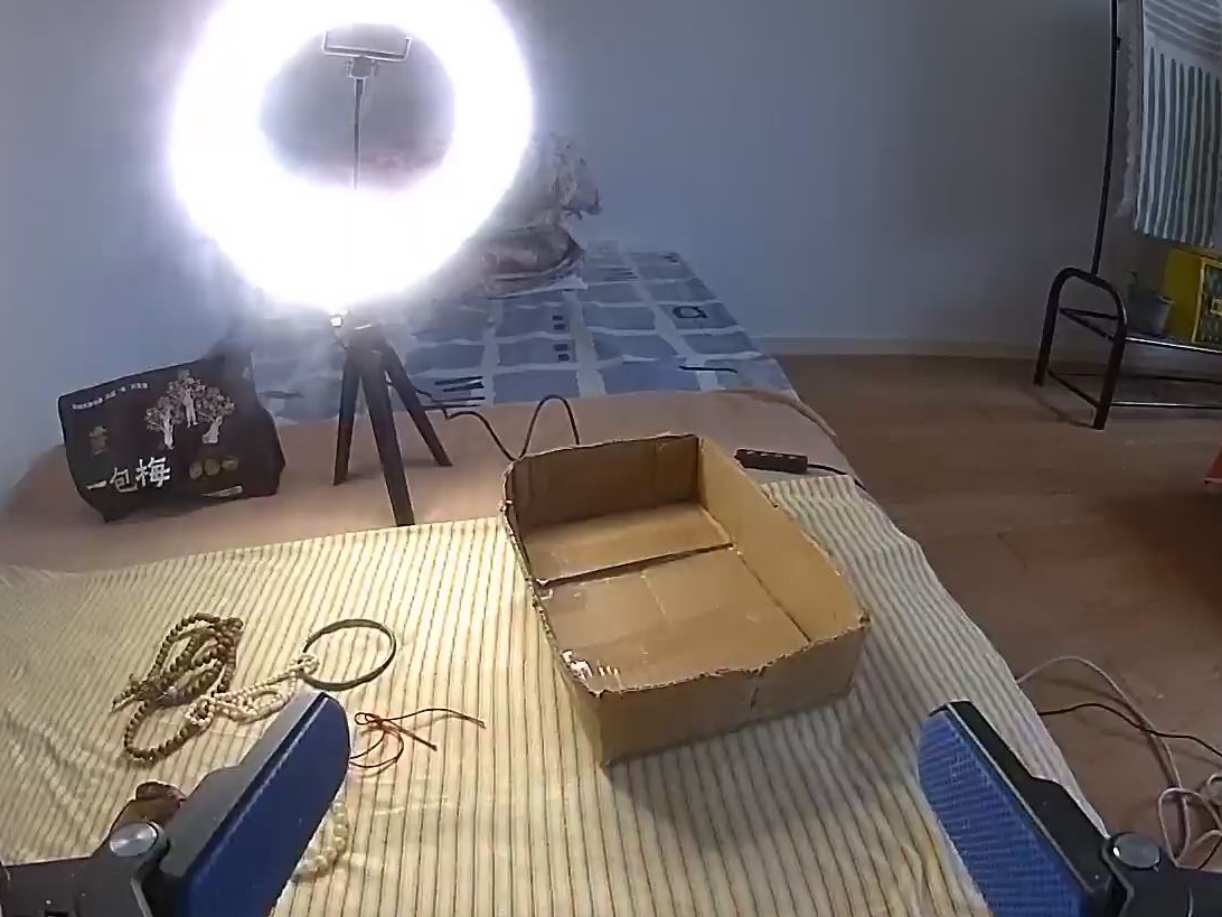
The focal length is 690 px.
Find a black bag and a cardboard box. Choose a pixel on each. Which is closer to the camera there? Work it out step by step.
Black bag: pixel (182, 432), depth ≈ 58.1 cm
Cardboard box: pixel (692, 615), depth ≈ 46.4 cm
Comparison: 46.4 < 58.1
Closer: cardboard box
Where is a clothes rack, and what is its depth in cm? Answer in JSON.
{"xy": [1109, 331], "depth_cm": 150.8}
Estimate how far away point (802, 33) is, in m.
1.496
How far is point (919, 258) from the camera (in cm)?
183.9
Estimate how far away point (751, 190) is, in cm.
173.0
